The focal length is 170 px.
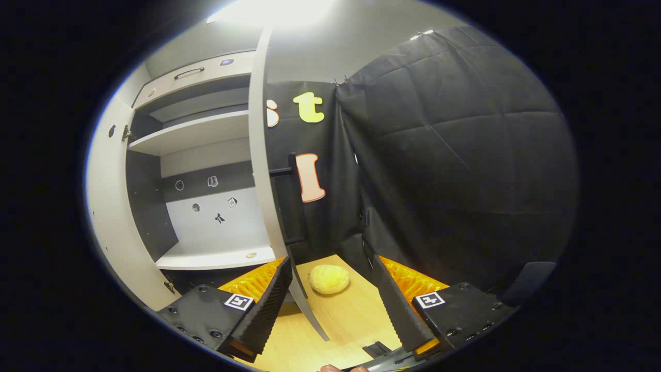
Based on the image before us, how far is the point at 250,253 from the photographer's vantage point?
0.45 metres

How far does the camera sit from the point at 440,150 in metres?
0.54

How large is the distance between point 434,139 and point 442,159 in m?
0.10

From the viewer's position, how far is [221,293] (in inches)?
2.45

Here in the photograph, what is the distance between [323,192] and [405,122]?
0.65m

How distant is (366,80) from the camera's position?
0.81m

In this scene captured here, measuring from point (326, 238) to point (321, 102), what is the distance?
1.07 metres

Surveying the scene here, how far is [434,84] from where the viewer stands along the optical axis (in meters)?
0.45

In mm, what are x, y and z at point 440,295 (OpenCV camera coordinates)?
(60, 66, 59)

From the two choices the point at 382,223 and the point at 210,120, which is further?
the point at 382,223

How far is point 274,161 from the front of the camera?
868 mm

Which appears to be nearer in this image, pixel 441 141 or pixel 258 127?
pixel 258 127

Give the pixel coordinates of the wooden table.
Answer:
(356, 315)

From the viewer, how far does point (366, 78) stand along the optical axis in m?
0.81

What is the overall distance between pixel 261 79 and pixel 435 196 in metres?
0.74

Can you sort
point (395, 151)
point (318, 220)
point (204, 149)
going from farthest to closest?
point (318, 220), point (395, 151), point (204, 149)

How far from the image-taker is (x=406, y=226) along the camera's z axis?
32.89 inches

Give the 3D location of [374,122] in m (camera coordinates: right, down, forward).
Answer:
(0.239, -0.431, 0.837)
